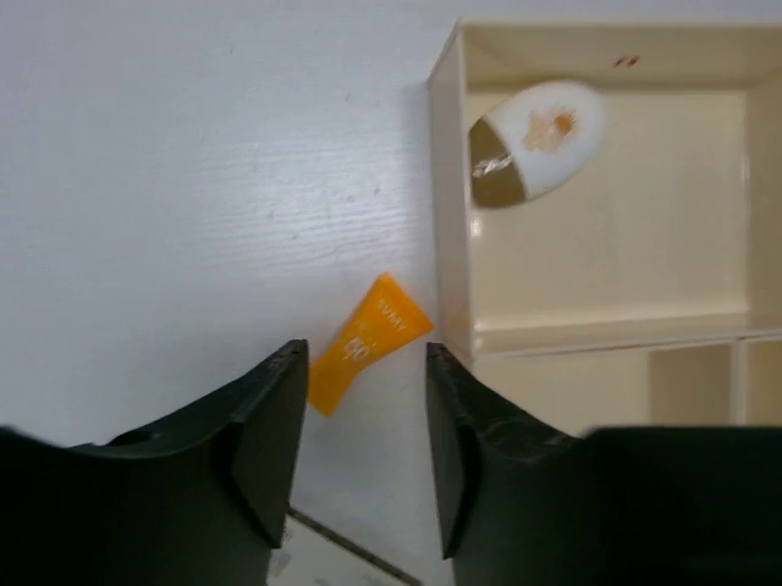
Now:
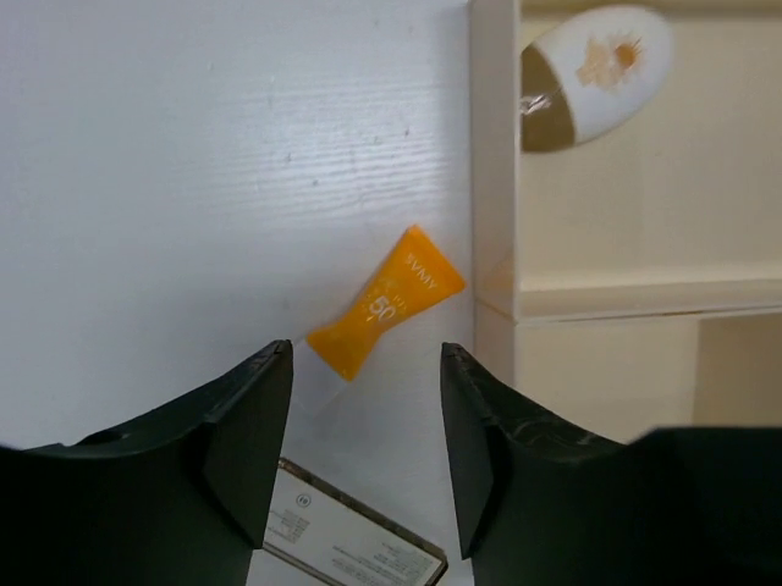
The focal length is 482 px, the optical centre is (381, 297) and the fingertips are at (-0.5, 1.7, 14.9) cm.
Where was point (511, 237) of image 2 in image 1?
[468, 281]
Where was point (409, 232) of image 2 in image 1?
[381, 279]
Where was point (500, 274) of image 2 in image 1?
[459, 316]
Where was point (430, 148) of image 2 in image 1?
[398, 204]
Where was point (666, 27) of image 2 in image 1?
[598, 99]
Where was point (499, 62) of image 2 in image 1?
[451, 129]
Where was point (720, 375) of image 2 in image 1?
[668, 401]
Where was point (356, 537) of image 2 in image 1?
[336, 570]
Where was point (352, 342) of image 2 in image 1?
[329, 381]
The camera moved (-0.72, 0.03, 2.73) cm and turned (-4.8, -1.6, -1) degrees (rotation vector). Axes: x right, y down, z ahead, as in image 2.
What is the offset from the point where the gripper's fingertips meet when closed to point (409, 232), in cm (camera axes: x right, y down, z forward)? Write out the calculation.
In image 1: (381, 279)
Lens distortion: small
With the camera's turn undone = (381, 279) rotated by (4.8, 1.6, 1) degrees = (395, 238)
Shift in x = 395 - 409 = -14 px
Pixels from centre = 395 - 381 = 14 px
Depth = (focal length × move right - pixels from centre × move ahead) / shift = (482 × (-0.72) - 14 × 2.73) / (-14) = (-347.04 - 38.22) / (-14) = -385.26 / (-14) = 27.5 cm
Right of the camera = (x - centre x) × depth / focal length = (409 - 381) × 27.5 / 482 = 1.6 cm
Down from the camera = (y - centre y) × depth / focal length = (232 - 297) × 27.5 / 482 = -3.7 cm
From the fingertips = (right, down, depth) - fingertips = (1.6, -3.7, 27.5) - (-0.5, 1.7, 14.9) = (2.1, -5.4, 12.6) cm
Between the fingers? no
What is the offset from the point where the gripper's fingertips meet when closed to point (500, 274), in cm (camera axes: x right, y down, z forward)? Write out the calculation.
In image 1: (459, 316)
Lens distortion: small
With the camera's turn undone = (459, 316) rotated by (4.8, 1.6, 1) degrees = (473, 277)
Shift in x = 473 - 500 = -27 px
Pixels from centre = 473 - 381 = 92 px
Depth = (focal length × move right - pixels from centre × move ahead) / shift = (482 × (-0.72) - 92 × 2.73) / (-27) = (-347.04 - 251.16) / (-27) = -598.2 / (-27) = 22.2 cm
Right of the camera = (x - centre x) × depth / focal length = (500 - 381) × 22.2 / 482 = 5.5 cm
Down from the camera = (y - centre y) × depth / focal length = (274 - 297) × 22.2 / 482 = -1.1 cm
From the fingertips = (right, down, depth) - fingertips = (5.5, -1.1, 22.2) - (-0.5, 1.7, 14.9) = (6.0, -2.8, 7.3) cm
Between the fingers? no
